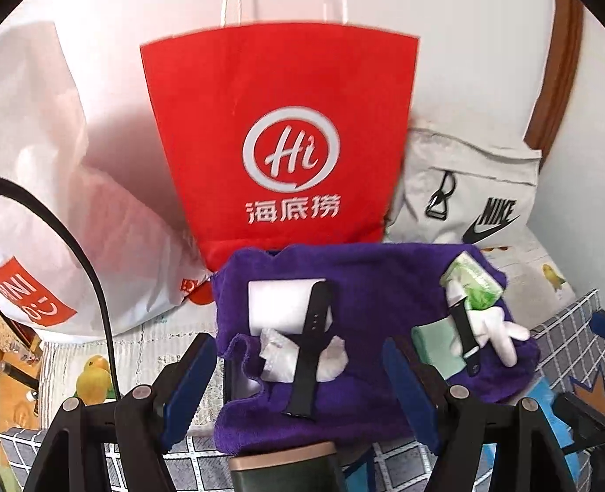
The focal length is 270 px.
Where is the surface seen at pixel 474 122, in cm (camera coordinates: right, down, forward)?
(25.8, -19.2, 31.6)

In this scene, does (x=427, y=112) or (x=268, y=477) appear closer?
(x=268, y=477)

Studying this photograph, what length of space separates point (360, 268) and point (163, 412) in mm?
287

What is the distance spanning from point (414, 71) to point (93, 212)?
29.0cm

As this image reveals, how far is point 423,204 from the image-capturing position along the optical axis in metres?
0.314

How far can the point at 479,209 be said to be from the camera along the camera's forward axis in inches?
12.11

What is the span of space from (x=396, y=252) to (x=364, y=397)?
17.7 cm

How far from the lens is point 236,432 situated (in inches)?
6.52

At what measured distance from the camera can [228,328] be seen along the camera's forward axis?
0.234m

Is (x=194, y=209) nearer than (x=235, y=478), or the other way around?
(x=235, y=478)

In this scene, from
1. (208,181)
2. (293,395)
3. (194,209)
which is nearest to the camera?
(293,395)

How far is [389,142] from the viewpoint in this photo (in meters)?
0.235

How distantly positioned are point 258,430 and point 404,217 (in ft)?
0.974

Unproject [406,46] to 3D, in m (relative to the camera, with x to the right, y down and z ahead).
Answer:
(0.087, -0.169, 0.168)

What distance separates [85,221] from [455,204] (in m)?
0.391

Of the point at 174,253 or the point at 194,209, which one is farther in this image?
the point at 174,253

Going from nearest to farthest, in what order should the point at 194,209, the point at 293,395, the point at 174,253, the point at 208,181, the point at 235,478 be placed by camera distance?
1. the point at 235,478
2. the point at 293,395
3. the point at 208,181
4. the point at 194,209
5. the point at 174,253

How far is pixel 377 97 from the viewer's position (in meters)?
0.200

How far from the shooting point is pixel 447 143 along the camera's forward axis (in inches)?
11.05

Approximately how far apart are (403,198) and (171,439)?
1.116ft

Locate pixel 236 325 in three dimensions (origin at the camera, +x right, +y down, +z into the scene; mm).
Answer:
(-61, 73, 237)

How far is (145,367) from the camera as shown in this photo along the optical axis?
9.18 inches

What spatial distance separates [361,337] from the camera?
267 mm
